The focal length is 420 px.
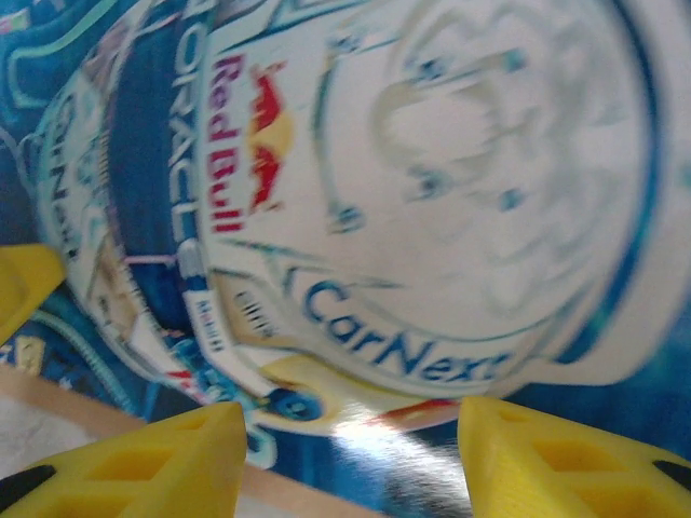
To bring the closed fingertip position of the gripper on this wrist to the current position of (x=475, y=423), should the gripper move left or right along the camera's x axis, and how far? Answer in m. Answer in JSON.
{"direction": "right", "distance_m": 0.024}

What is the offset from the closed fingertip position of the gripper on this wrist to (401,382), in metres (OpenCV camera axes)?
(0.012, -0.005, 0.010)

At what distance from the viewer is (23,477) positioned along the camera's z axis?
0.062 meters

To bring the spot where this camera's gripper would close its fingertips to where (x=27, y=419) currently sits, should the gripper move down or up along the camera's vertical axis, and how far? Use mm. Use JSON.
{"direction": "down", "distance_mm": 36}

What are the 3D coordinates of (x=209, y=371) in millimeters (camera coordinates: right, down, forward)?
(-43, 35, 132)

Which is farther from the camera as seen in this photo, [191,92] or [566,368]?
[191,92]

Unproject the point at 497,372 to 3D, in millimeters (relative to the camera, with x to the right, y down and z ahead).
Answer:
(33, 25, 93)

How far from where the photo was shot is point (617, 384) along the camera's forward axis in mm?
82

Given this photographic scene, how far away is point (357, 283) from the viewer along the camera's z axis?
0.351 ft

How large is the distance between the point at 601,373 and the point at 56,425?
0.202 m

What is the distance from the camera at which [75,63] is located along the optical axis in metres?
0.155

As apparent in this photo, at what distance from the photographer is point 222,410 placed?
0.275 ft

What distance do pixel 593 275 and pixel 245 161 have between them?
3.62 inches

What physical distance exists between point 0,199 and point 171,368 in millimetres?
122

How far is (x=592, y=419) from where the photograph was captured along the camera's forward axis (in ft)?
0.277

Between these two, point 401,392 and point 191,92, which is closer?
point 401,392

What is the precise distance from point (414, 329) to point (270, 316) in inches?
1.68

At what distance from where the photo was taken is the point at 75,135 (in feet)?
0.520

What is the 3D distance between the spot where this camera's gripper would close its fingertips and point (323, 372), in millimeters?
22

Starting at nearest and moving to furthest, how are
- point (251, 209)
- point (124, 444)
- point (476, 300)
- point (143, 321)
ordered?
point (124, 444), point (476, 300), point (251, 209), point (143, 321)

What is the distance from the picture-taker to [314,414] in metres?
0.115

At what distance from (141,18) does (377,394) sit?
0.139 metres

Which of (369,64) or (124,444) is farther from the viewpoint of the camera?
(369,64)

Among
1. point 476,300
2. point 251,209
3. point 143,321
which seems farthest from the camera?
point 143,321

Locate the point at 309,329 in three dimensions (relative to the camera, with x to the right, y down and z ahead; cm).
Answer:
(-1.0, 1.9, 11.4)

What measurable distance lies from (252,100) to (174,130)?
32 mm

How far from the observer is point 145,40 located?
5.38 inches
